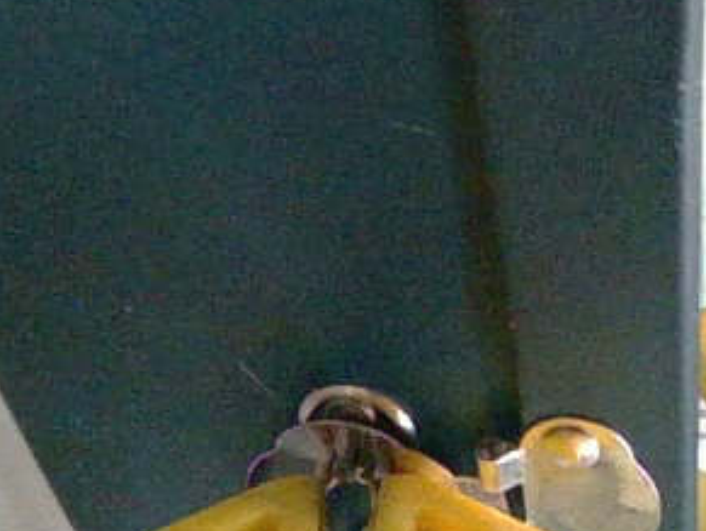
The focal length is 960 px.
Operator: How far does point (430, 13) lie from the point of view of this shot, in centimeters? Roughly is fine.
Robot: Approximately 7 centimeters.
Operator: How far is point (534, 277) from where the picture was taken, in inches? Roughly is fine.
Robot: The depth is 3 inches.
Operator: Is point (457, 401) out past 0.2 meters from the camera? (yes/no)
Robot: No
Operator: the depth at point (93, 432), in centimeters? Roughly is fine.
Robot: Estimated at 11 centimeters.
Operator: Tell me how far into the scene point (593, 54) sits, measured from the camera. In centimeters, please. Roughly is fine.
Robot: 7 centimeters.
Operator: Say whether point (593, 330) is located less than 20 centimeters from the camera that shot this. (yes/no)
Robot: Yes
